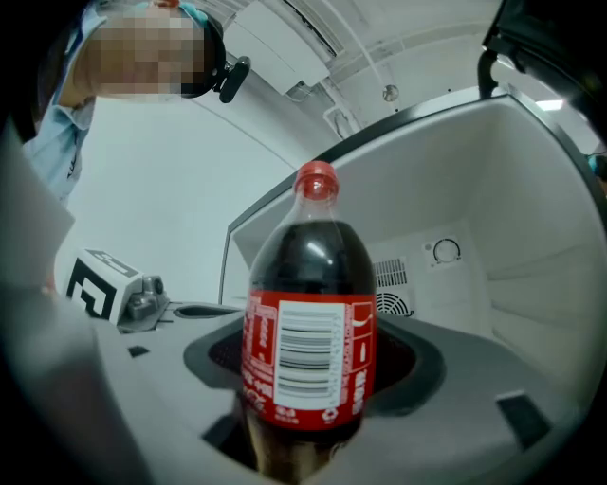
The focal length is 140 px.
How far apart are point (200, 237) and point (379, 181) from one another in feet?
2.161

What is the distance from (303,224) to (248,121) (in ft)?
4.610

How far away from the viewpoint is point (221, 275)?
0.704 ft

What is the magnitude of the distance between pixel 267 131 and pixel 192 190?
1.012 metres

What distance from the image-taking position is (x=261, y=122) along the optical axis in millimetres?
1068

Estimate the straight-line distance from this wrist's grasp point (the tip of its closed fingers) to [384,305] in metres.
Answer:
0.202

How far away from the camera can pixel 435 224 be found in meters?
0.188

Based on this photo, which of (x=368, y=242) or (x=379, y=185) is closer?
(x=379, y=185)

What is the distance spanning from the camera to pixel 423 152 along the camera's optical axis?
0.085 m

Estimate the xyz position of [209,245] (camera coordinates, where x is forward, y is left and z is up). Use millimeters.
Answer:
(551, 420, -19)

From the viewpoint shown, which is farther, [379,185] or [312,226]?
[379,185]

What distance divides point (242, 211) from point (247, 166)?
1.068 feet

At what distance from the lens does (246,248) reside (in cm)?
24.5

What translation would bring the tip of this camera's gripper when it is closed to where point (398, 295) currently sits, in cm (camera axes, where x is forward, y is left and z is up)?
(11.1, -16.9, -4.1)

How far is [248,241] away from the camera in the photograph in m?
0.246

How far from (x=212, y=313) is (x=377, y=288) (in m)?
0.265

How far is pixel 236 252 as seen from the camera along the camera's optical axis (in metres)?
0.235

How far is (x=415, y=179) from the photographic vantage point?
4.48 inches

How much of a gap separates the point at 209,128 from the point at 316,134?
5.590 feet

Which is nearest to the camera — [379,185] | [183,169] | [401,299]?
[379,185]

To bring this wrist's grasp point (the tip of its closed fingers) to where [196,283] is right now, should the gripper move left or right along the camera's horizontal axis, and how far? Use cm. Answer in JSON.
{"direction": "left", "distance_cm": 42.6}

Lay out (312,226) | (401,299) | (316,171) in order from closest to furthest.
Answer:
(312,226)
(316,171)
(401,299)

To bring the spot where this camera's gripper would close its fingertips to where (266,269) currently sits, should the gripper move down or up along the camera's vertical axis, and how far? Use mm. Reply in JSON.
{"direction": "up", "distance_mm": 41}

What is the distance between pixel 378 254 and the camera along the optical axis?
0.852ft

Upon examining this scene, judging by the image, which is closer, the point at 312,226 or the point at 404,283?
the point at 312,226

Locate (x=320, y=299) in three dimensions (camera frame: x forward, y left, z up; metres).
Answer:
(0.049, -0.005, -0.021)

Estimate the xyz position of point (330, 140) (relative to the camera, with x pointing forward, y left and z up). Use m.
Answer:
(2.097, -0.407, 1.693)
